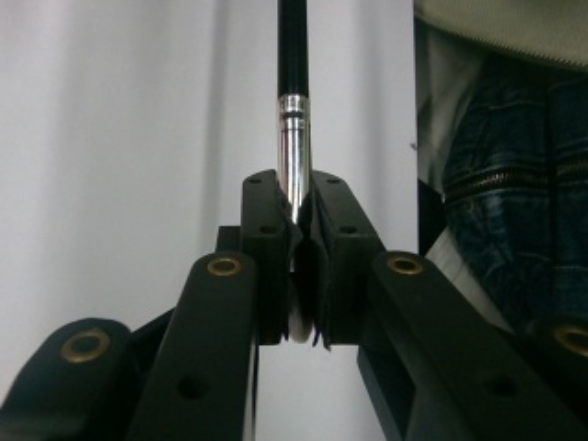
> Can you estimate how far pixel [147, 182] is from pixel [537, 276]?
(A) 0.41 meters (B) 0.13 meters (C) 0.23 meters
C
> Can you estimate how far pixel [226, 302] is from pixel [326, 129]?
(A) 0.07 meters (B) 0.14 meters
B
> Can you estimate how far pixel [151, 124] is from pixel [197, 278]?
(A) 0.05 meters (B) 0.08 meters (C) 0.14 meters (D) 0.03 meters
C
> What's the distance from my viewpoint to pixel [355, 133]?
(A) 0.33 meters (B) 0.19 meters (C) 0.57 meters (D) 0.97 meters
B
